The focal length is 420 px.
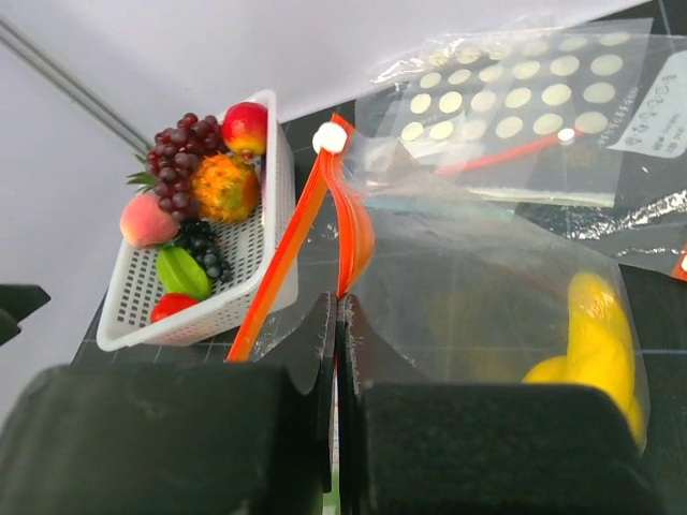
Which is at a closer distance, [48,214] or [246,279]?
[246,279]

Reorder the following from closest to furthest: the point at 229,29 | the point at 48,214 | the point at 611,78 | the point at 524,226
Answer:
the point at 524,226, the point at 611,78, the point at 229,29, the point at 48,214

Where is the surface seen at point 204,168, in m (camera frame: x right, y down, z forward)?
(-0.191, -0.119, 0.568)

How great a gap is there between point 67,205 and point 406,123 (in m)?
0.63

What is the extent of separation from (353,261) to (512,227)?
0.31 meters

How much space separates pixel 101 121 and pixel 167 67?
0.713 feet

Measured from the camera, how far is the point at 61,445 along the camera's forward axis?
0.03m

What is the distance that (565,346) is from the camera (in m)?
0.34

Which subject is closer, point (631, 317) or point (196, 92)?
point (631, 317)

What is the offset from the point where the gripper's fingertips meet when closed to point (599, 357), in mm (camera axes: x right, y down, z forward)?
(193, 57, 162)

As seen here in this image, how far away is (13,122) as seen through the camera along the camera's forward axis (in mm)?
700

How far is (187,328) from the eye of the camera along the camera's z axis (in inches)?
19.08

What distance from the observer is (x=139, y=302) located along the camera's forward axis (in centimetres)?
55.4

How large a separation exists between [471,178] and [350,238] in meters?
0.35

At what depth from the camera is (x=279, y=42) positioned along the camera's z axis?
63.6 centimetres

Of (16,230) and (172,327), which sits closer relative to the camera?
(172,327)

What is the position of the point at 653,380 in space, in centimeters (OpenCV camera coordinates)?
(21.9, 8.8, 29.5)

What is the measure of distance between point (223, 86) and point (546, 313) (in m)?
0.64

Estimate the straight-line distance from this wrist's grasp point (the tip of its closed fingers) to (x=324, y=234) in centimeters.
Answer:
38.4

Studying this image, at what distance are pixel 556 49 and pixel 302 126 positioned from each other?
0.39 m

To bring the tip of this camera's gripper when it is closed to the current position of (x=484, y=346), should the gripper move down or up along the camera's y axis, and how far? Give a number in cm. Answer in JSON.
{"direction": "down", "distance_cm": 6.0}

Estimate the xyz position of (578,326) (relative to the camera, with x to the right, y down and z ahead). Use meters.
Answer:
(0.189, 0.056, 0.338)

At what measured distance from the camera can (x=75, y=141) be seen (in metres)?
0.78

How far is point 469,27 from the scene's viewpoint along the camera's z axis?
55.9 centimetres

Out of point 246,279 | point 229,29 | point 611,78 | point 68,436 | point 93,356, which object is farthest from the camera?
point 93,356

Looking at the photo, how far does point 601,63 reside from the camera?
449 millimetres

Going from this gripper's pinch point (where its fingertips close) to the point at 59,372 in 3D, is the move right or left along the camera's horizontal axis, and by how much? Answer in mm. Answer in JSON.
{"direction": "left", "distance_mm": 21}
